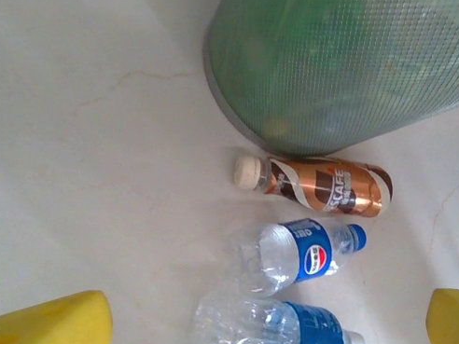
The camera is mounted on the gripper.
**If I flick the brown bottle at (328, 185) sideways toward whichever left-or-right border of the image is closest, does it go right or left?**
right

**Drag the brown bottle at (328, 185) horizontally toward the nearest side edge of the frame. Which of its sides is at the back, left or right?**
left

